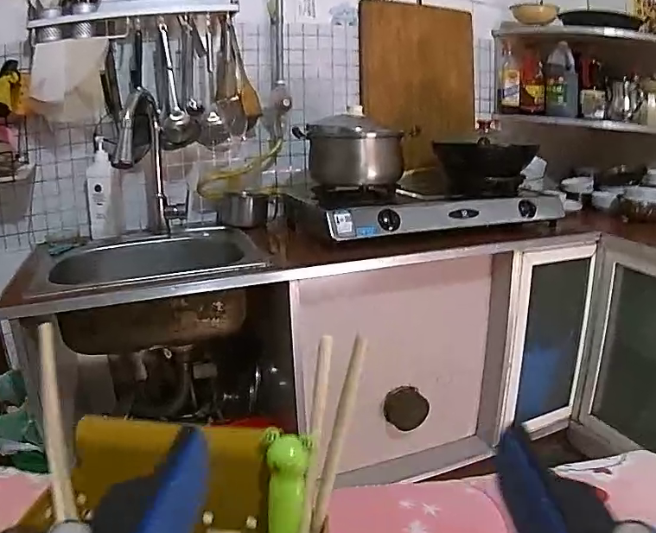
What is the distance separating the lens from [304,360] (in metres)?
1.168

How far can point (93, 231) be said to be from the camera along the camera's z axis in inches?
54.77

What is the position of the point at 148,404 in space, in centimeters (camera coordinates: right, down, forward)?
(-50.9, 38.4, 140.7)

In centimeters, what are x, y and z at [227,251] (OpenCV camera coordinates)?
(-23.1, -3.5, 121.8)

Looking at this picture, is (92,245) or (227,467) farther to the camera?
(92,245)

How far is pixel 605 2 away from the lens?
177.5cm

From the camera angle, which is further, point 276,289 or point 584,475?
point 276,289

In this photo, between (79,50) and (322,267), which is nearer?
(322,267)

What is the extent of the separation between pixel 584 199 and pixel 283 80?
45.06 inches

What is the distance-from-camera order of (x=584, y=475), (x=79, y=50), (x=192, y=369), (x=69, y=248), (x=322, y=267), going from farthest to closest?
(x=192, y=369)
(x=69, y=248)
(x=79, y=50)
(x=322, y=267)
(x=584, y=475)

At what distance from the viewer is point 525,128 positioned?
5.999 ft

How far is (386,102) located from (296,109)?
0.976ft

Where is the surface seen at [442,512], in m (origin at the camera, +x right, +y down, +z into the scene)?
(0.086, 0.186, 0.367)

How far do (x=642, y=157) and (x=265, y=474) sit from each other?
1991 millimetres

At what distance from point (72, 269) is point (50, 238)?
0.362 m

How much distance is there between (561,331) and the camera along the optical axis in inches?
55.95

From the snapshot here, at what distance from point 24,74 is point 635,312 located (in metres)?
1.760

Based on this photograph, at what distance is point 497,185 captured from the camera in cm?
141.0

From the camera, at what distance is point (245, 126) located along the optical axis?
1.468m

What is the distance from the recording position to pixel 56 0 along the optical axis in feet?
3.961

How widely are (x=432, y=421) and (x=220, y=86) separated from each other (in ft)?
3.620

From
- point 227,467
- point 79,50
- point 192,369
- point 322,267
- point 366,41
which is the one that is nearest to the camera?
point 227,467

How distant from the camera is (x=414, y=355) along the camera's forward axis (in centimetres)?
131.6
